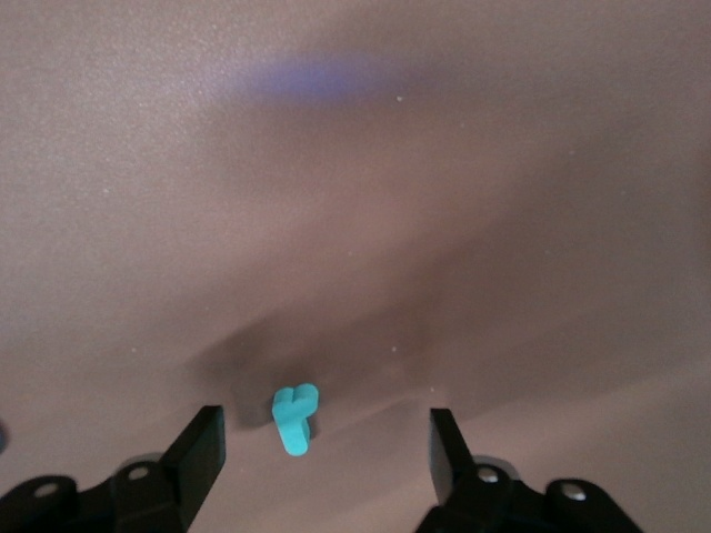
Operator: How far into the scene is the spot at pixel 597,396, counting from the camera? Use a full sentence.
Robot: From the lens, the spot at pixel 597,396 is about 16.7 cm away.
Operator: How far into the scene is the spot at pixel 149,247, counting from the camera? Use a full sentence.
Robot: From the lens, the spot at pixel 149,247 is about 13.8 cm away.
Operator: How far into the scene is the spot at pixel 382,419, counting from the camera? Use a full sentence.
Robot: From the lens, the spot at pixel 382,419 is about 16.7 cm away.
